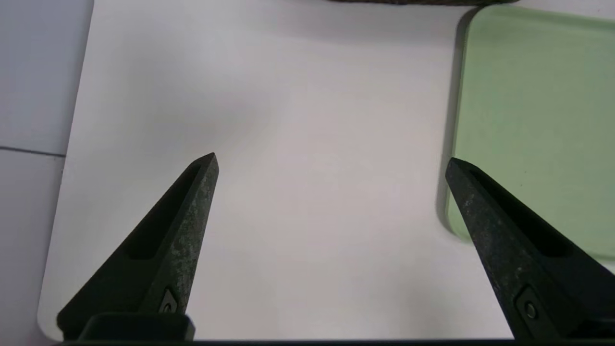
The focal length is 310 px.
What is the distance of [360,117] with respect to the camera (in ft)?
1.14

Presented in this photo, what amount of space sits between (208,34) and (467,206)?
1.133 feet

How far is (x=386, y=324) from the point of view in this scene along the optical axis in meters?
0.33

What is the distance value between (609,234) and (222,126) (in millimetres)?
446

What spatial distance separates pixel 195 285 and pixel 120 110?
21.2 centimetres

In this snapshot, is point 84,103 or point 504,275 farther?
point 84,103

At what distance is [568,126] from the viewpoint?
1.141ft

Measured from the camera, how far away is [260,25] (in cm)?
35.5

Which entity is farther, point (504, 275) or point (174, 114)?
point (174, 114)

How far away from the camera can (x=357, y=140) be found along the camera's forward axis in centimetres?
34.7

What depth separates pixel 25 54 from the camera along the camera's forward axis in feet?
1.11

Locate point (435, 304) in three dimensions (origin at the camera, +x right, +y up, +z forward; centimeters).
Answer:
(14.0, -14.1, 33.5)

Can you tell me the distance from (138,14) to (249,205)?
0.26 metres

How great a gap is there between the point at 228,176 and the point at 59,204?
18.9 cm

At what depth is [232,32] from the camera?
35.4 centimetres

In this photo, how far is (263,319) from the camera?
33.3cm

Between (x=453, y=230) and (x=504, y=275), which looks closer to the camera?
(x=504, y=275)

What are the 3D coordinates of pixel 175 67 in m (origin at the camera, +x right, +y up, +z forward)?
(-0.150, 0.123, 0.351)

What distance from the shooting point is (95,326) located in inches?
2.28

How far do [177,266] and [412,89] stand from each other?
0.33m

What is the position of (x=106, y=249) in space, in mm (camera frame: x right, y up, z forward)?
(-219, -81, 335)
